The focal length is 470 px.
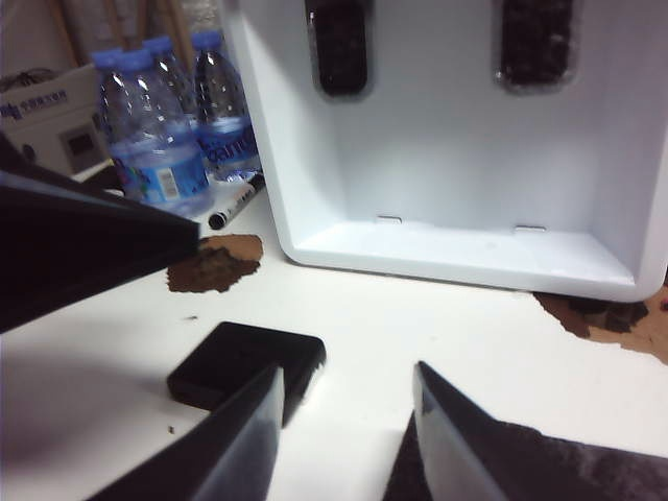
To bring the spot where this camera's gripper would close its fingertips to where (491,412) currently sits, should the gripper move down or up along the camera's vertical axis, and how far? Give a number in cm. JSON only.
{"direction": "down", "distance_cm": 4.0}

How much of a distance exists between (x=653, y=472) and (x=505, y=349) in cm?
11.0

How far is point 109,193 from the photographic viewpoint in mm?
132

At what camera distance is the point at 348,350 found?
0.278 meters

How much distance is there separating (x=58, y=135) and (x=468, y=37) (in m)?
1.559

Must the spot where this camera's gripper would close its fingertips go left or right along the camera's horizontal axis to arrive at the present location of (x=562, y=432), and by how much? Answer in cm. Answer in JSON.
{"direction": "right", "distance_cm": 10.7}

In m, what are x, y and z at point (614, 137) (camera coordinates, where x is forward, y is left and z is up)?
(0.270, -0.155, 0.064)

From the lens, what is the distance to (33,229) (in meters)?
0.121

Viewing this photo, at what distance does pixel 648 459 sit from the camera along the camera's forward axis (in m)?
0.158

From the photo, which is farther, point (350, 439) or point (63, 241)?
point (350, 439)

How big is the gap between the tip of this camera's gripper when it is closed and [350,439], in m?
0.139

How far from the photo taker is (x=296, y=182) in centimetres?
35.0

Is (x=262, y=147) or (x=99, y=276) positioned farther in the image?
(x=262, y=147)

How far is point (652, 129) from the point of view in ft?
0.774

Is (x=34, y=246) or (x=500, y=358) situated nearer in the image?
(x=34, y=246)

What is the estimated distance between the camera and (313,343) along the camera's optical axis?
10.23 inches

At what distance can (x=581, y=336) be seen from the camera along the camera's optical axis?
263 mm

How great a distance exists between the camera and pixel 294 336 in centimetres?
26.7

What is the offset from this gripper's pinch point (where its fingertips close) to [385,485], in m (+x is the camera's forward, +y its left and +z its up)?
(0.106, -0.028, -0.063)

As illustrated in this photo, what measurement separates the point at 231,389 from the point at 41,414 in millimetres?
120

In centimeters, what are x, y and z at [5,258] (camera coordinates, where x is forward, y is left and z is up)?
(12.0, 8.4, -0.2)

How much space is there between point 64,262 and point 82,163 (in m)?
1.652

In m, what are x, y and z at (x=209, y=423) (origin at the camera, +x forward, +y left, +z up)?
(0.080, 0.022, -0.029)

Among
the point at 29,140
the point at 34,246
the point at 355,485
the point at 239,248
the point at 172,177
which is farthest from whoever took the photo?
the point at 29,140

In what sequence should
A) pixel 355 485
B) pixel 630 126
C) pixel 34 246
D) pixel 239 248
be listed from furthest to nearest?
pixel 239 248
pixel 630 126
pixel 355 485
pixel 34 246

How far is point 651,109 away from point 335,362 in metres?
0.208

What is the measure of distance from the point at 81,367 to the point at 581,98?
1.128 ft
